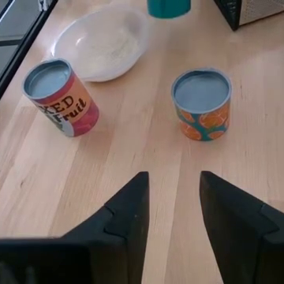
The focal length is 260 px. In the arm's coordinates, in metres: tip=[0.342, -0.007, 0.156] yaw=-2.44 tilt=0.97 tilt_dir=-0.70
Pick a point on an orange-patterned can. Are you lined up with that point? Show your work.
Orange-patterned can: at (201, 104)
Going straight down, the gripper lands at: (203, 254)
Error right in the picture ~ 0.016 m
Error up in the picture ~ 0.137 m
Picture right, in the arm's axes = (cos(yaw), sin(yaw)) = (cos(-2.44), sin(-2.44)) = (-0.764, -0.645)
Picture up, in the arm's axes = (-sin(yaw), cos(yaw)) = (0.645, -0.764)
Move = error right * picture right + error up * picture up = 0.016 * (-0.764, -0.645) + 0.137 * (0.645, -0.764) = (0.076, -0.115) m
Goal = tip + move = (0.342, -0.007) + (0.076, -0.115) = (0.418, -0.122) m
Length of the move = sqrt(0.076**2 + (-0.115)**2) = 0.138 m
Lined up (within 0.02 m)? 0.138 >= 0.02, so no
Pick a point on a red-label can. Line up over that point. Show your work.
Red-label can: at (62, 98)
Going straight down, the gripper lands at: (203, 254)
Error right in the picture ~ -0.141 m
Error up in the picture ~ 0.160 m
Picture right, in the arm's axes = (cos(yaw), sin(yaw)) = (cos(-2.44), sin(-2.44)) = (-0.764, -0.645)
Picture up, in the arm's axes = (-sin(yaw), cos(yaw)) = (0.645, -0.764)
Move = error right * picture right + error up * picture up = -0.141 * (-0.764, -0.645) + 0.160 * (0.645, -0.764) = (0.211, -0.031) m
Goal = tip + move = (0.342, -0.007) + (0.211, -0.031) = (0.553, -0.038) m
Length of the move = sqrt(0.211**2 + (-0.031)**2) = 0.213 m
Lined up before moving (within 0.02 m)? 0.213 >= 0.02, so no
